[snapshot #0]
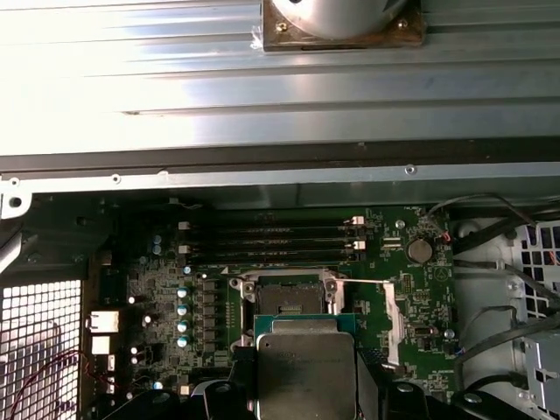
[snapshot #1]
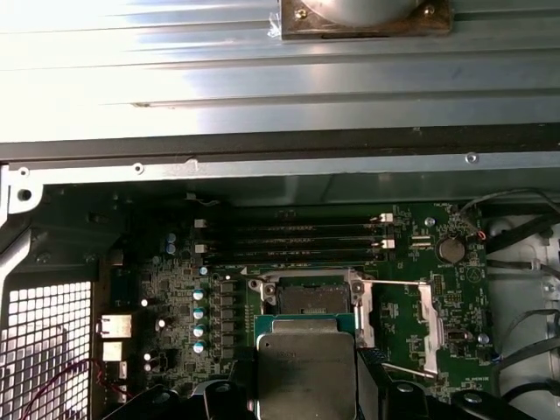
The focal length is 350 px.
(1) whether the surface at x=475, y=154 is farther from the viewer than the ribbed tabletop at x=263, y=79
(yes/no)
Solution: No
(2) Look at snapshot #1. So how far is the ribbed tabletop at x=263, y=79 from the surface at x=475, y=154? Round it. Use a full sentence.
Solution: The ribbed tabletop at x=263, y=79 and the surface at x=475, y=154 sit about 23 cm from each other.
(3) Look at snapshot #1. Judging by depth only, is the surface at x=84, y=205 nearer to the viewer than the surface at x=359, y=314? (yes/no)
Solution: Yes
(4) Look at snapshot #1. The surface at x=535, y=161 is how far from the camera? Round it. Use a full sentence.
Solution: The surface at x=535, y=161 has a depth from the camera of 14 cm.
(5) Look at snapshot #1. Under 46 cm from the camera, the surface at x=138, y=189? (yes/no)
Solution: Yes
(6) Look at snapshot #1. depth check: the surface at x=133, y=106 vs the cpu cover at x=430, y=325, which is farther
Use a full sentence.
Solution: Between the surface at x=133, y=106 and the cpu cover at x=430, y=325, the greater distance from the camera belongs to the surface at x=133, y=106.
